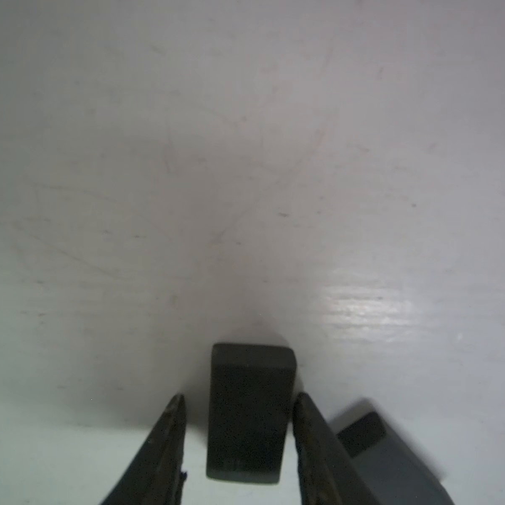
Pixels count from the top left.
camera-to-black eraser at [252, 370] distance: 8.2 centimeters
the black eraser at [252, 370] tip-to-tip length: 4.4 centimeters
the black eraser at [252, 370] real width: 2.4 centimeters
